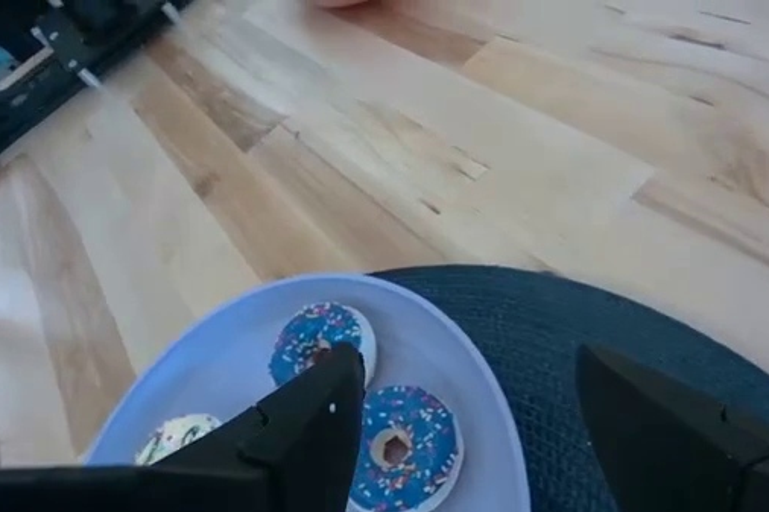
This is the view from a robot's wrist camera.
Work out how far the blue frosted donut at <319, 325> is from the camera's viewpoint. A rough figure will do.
~0.21 m

